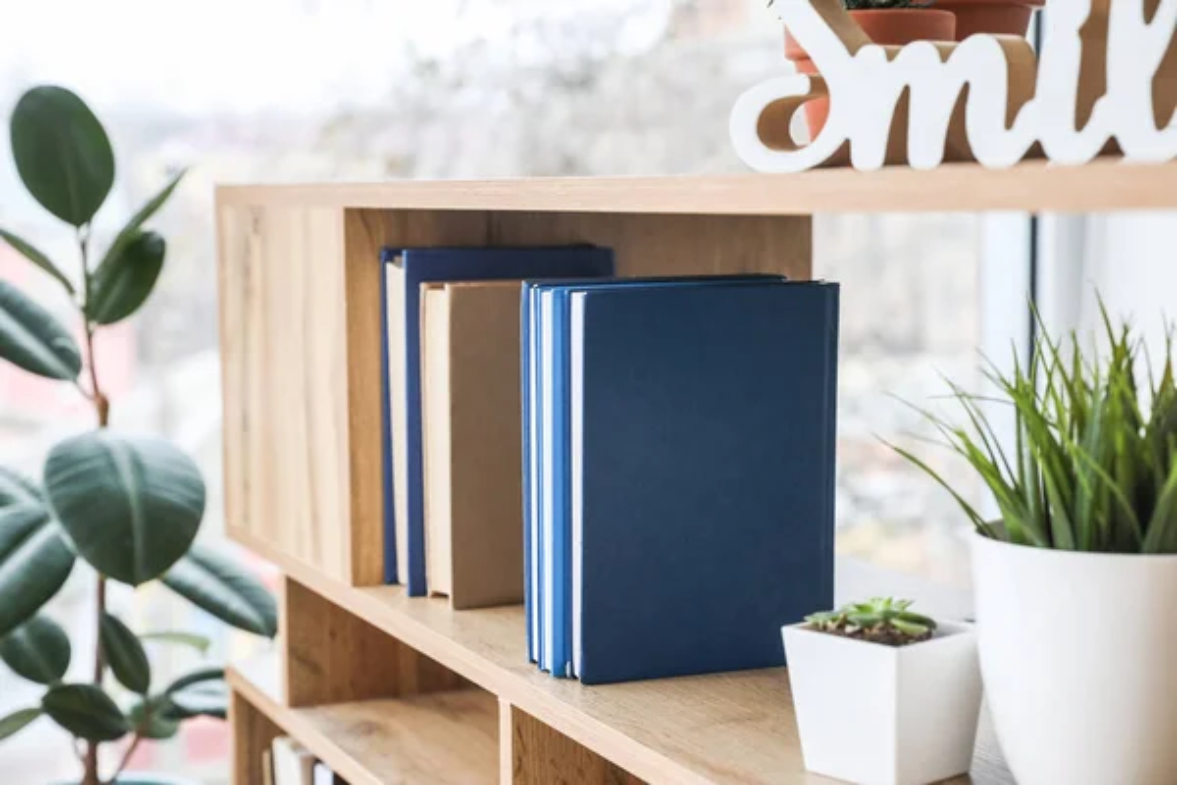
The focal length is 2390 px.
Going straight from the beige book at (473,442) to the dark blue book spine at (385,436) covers 0.11 m.
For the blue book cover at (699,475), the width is 0.15 m.
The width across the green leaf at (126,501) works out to 0.10 m.
